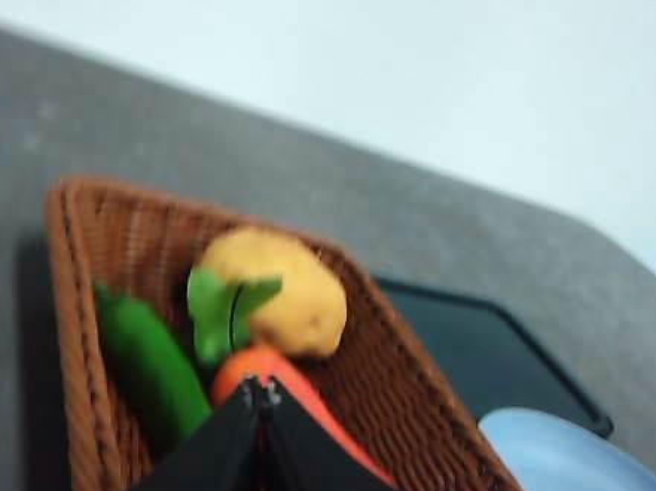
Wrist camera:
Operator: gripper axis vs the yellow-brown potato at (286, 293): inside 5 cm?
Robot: no
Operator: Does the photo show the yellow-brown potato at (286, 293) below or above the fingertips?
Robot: above
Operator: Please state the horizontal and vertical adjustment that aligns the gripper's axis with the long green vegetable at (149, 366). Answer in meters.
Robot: left: 0.05 m; down: 0.07 m
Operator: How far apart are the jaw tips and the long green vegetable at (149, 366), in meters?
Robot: 0.16 m
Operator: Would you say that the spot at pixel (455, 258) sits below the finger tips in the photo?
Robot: no
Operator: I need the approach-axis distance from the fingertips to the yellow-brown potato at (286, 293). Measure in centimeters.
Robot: 20 cm
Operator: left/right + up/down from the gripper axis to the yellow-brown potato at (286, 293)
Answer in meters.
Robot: right: 0.01 m; down: 0.06 m
